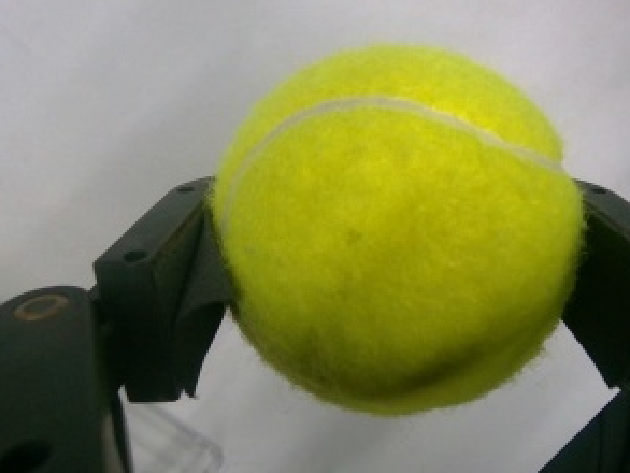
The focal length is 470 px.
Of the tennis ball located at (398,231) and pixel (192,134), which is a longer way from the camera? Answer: Pixel (192,134)
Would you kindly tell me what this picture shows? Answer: A fuzzy yellow tennis ball is held between the dark jaws of a gripper, in front of a pale grey-white background.
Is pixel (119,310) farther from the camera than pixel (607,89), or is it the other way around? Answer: Pixel (607,89)
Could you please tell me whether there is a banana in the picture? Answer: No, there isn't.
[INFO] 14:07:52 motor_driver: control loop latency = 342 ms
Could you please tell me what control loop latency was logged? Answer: 342 ms
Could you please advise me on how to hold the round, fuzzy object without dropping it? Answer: Grip it on opposite sides around its middle with gentle, even pressure, as it can squash slightly.
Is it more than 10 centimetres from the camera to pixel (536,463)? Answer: Yes
